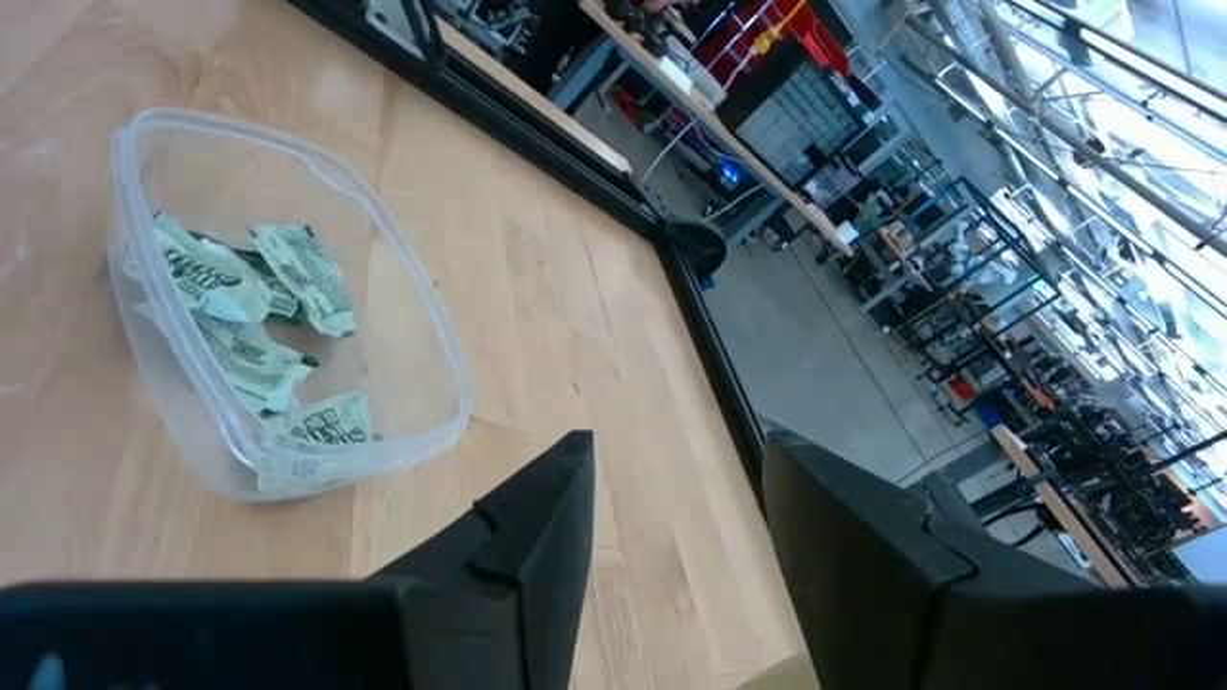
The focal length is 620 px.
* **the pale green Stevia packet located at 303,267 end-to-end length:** 5.7cm.
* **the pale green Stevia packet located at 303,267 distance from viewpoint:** 26.6cm.
